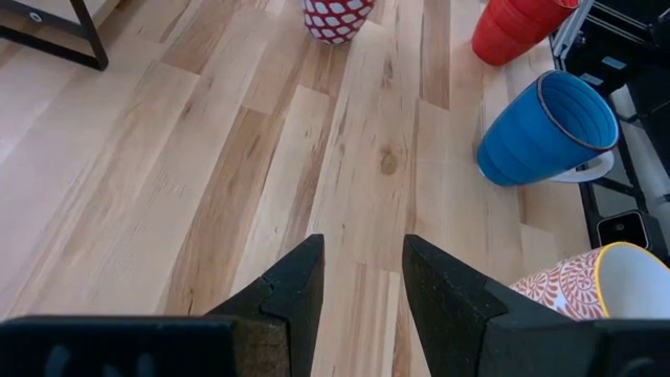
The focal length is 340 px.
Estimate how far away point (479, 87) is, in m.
0.44
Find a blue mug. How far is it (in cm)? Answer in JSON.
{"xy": [545, 128], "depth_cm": 28.9}
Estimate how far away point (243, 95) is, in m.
0.32
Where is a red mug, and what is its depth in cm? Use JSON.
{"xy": [515, 29], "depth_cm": 41.3}
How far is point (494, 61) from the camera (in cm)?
46.2
